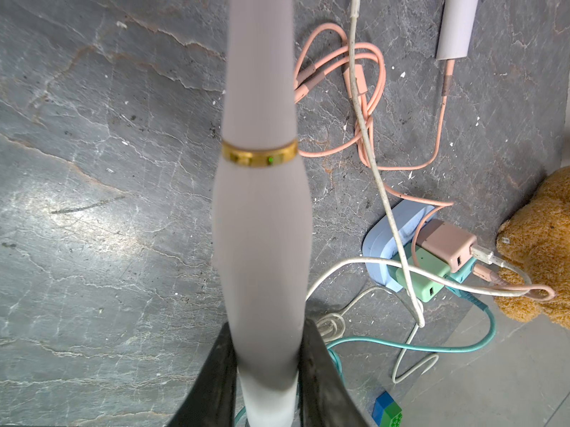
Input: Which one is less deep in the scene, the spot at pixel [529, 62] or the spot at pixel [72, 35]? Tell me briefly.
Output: The spot at pixel [72, 35], by the look of it.
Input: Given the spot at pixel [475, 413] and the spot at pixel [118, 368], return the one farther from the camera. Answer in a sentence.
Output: The spot at pixel [475, 413], it's more distant.
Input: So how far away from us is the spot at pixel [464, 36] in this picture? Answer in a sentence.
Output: That's 22.3 cm.
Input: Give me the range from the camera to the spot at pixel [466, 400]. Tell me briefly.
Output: Roughly 59.5 cm.
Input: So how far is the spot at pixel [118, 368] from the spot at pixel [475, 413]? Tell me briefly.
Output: ~74.0 cm
